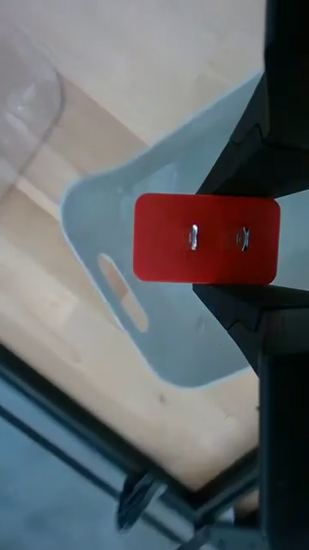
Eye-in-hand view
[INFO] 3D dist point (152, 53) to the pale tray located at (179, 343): 22 cm
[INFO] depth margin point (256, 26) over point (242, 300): 11 cm
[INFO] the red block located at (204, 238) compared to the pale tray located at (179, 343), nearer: The red block
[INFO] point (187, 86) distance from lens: 20 cm
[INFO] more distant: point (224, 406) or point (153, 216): Point (224, 406)
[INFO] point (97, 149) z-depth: 22 cm
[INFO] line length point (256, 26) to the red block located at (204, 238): 18 cm
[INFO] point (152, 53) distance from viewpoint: 19 cm
